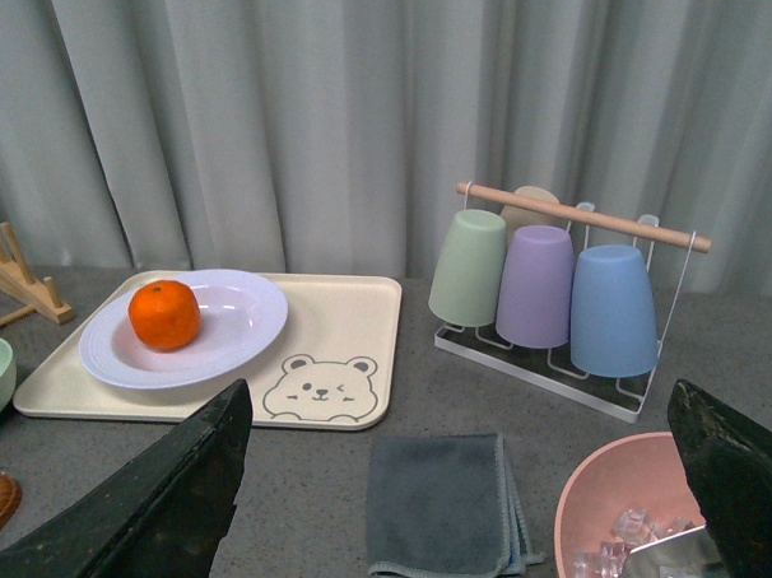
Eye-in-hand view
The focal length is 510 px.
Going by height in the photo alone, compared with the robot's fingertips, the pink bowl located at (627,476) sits lower.
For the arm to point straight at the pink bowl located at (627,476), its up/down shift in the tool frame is 23.5 centimeters down.
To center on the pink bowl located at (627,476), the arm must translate right.
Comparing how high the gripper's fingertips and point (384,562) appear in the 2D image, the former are higher.
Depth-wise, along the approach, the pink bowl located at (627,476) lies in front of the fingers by 16.7 centimeters.
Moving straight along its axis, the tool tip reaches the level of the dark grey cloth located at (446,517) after 17.5 centimeters.
